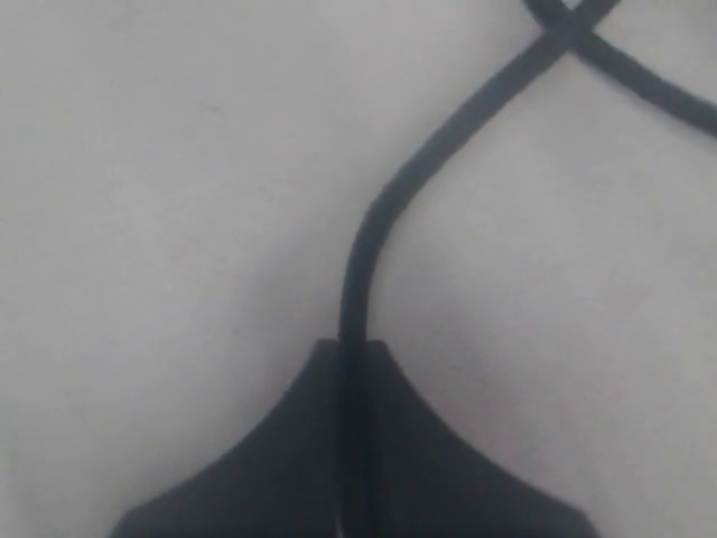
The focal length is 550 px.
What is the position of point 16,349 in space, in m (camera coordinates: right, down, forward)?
(-0.080, 0.025, 0.132)

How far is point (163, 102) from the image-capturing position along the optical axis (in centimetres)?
13.8

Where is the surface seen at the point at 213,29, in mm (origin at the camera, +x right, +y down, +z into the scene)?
(-36, -54, 141)

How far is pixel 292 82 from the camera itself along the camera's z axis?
140 mm

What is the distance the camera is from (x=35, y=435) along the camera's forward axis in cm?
13.0

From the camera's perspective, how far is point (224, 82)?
139 millimetres

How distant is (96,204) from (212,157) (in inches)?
1.18

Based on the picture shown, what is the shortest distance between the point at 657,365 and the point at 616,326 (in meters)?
0.01

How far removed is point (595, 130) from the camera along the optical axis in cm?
14.1

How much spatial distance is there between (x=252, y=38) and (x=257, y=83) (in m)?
0.01

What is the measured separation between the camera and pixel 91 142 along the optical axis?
13.7 centimetres

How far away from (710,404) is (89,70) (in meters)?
0.17

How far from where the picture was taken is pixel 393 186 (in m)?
0.14

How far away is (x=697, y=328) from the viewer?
0.14 meters

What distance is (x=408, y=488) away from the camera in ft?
0.20

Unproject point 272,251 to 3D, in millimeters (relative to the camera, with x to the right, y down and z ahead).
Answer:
(-21, 2, 135)

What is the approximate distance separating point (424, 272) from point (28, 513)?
10.8 centimetres

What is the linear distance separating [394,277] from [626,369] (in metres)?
0.06
